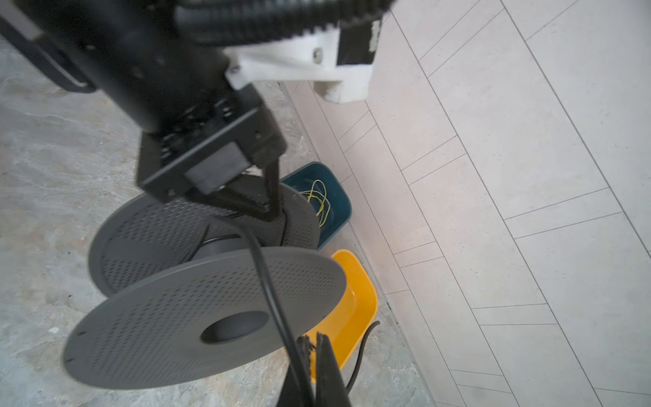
What's the distance to the spot at [388, 371] from the camera position in cm?
57.4 cm
How far do you reckon the spot at [183, 56] is from the grey perforated spool at [169, 317] in cm?
12.8 cm
Which object, the grey perforated spool at [169, 317] or the spot at [183, 56], has more distance to the camera?
the grey perforated spool at [169, 317]
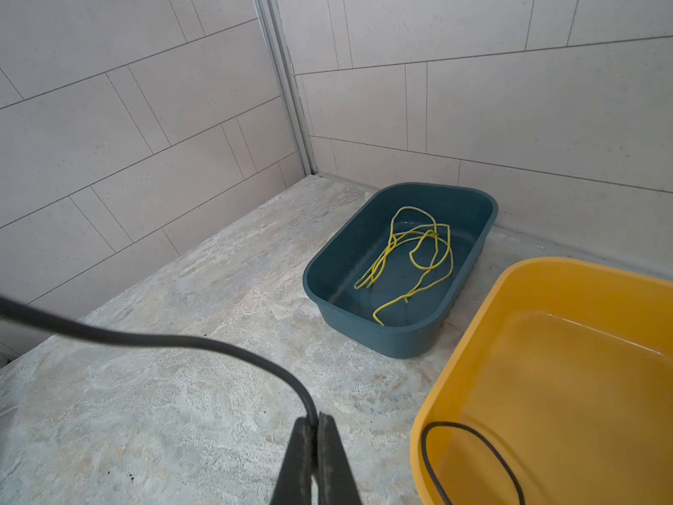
What's the distance to the spot at [143, 181] from the camera position in cm?
54.5 cm
How far do you reckon the spot at [196, 291] is from the yellow tub at [508, 333] in cm?
44.8 cm
Which object, the spot at [373, 28] or the yellow tub at [508, 333], has more distance to the camera?
the spot at [373, 28]
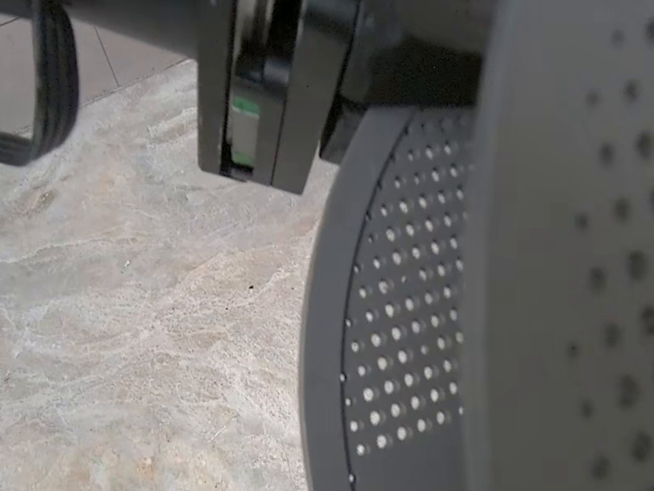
What's the distance to the spot at [183, 117] from the camera position in cm?
55.2 cm
How far do you reckon the spot at [179, 130] is from the spot at [353, 295] in cm?
46.5 cm
Which object, the spot at [206, 116] or the spot at [59, 238], has more distance to the camera?
the spot at [59, 238]
